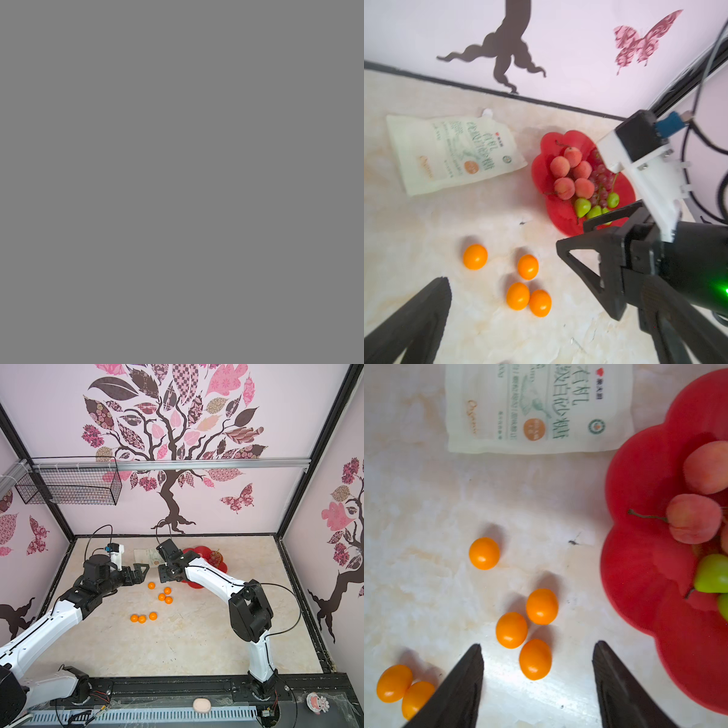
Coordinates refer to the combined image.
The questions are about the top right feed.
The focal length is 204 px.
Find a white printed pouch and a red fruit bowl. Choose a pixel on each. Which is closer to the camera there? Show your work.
White printed pouch: pixel (452, 151), depth ≈ 35.0 cm
Red fruit bowl: pixel (553, 144), depth ≈ 43.3 cm
Compare the depths: 35.0 < 43.3
Closer: white printed pouch
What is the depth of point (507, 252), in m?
0.322
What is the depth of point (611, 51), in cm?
54.4
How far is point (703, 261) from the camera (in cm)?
13.7
